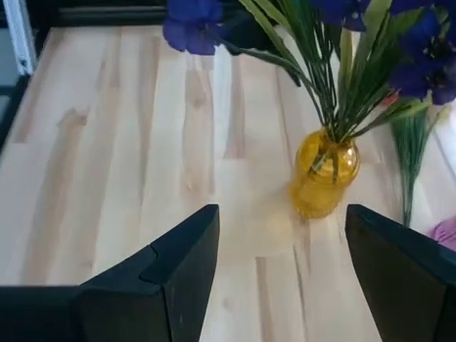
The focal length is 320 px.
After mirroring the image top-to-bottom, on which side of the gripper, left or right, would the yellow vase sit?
right
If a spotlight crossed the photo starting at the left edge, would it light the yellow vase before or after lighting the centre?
after
